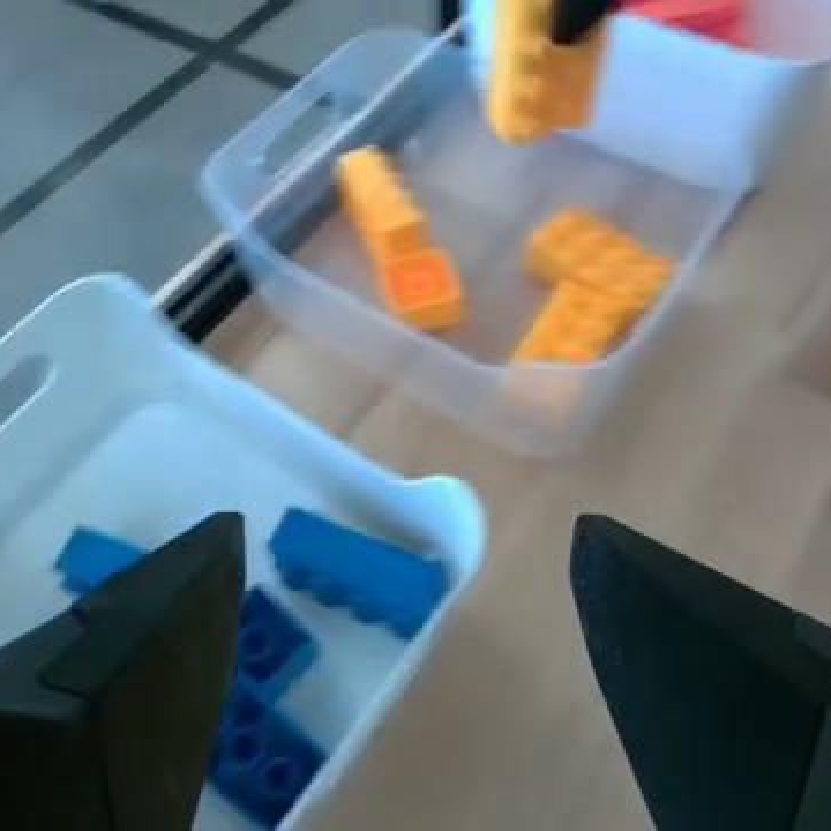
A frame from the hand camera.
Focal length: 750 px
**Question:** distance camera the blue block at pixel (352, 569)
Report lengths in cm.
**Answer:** 26.7 cm

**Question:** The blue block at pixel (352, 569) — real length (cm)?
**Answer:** 6.5 cm

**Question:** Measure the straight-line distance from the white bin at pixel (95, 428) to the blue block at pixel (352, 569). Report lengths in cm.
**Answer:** 14.6 cm

